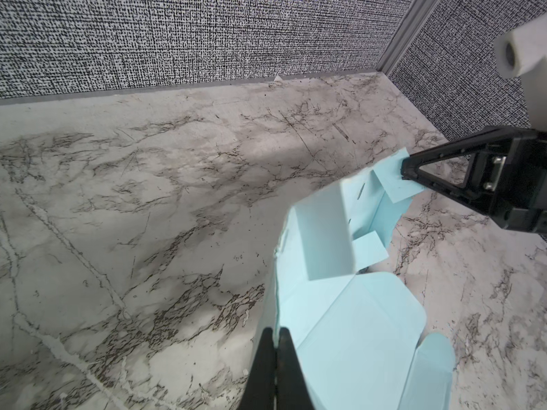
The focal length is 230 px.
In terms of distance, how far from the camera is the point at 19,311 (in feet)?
0.611

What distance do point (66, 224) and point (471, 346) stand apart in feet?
1.606

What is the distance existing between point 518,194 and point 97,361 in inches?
14.14

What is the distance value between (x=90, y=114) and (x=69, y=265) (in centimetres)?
18.9

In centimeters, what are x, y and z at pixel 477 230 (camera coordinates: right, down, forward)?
(36.6, 4.3, 41.0)

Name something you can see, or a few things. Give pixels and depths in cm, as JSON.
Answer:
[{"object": "paper box", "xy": [344, 319], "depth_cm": 25.5}]

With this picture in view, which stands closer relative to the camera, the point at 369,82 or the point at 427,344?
the point at 427,344

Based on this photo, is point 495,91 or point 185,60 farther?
point 495,91

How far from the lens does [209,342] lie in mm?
212

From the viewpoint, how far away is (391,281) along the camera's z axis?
0.299 m

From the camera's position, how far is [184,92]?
367 mm

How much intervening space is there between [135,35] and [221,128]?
0.532ft

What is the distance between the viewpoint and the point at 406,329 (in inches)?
10.68

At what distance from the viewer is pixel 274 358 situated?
7.4 cm

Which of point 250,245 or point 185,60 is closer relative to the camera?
point 250,245

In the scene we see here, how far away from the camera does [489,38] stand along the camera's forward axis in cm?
49.5

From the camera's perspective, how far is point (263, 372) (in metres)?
0.068

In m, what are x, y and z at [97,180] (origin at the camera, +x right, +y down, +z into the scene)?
(-0.197, -0.025, 0.258)
